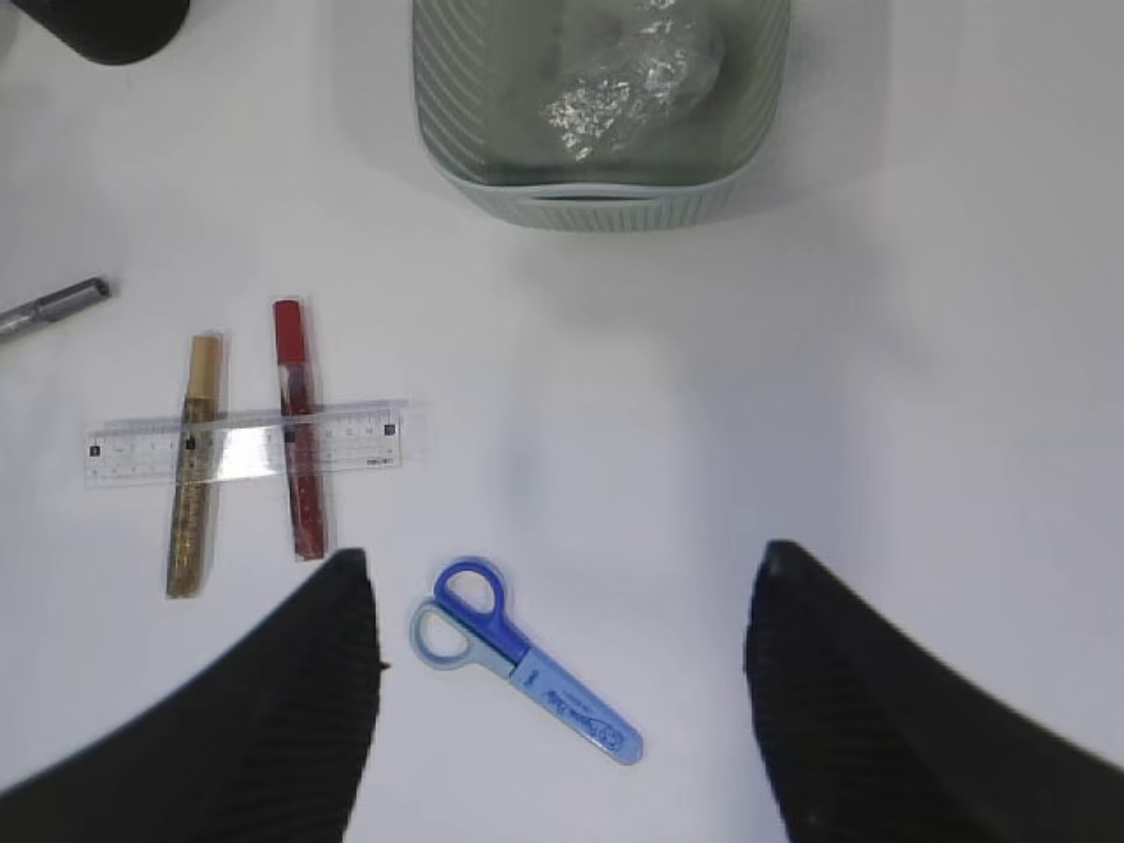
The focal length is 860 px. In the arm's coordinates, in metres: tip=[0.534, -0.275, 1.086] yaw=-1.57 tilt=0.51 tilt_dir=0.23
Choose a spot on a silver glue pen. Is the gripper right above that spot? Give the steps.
Silver glue pen: pixel (72, 299)
Spot straight below the gripper: (624, 484)
Error right in the image: about -0.286 m
Error up in the image: about 0.098 m
Image right, in the arm's axes = (cos(yaw), sin(yaw)) = (cos(-1.57), sin(-1.57)) = (0.001, -1.000)
Image up, in the arm's axes = (-sin(yaw), cos(yaw)) = (1.000, 0.001)
Move = error right * image right + error up * image up = -0.286 * (0.001, -1.000) + 0.098 * (1.000, 0.001) = (0.098, 0.286) m
New position = tip + move = (0.534, -0.275) + (0.098, 0.286) = (0.632, 0.011) m
Distance to move = sqrt(0.098^2 + 0.286^2) = 0.302 m
Lined up (within 0.02 m)? 0.302 >= 0.02, so no
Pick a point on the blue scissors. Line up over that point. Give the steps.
Blue scissors: pixel (501, 648)
Spot straight below the gripper: (624, 484)
Error right in the image: about -0.058 m
Error up in the image: about -0.076 m
Image right, in the arm's axes = (cos(yaw), sin(yaw)) = (cos(-1.57), sin(-1.57)) = (0.001, -1.000)
Image up, in the arm's axes = (-sin(yaw), cos(yaw)) = (1.000, 0.001)
Move = error right * image right + error up * image up = -0.058 * (0.001, -1.000) + (-0.076) * (1.000, 0.001) = (-0.076, 0.058) m
New position = tip + move = (0.534, -0.275) + (-0.076, 0.058) = (0.458, -0.217) m
Distance to move = sqrt((-0.076)^2 + 0.058^2) = 0.096 m
Already lined up (within 0.02 m)? 0.096 >= 0.02, so no
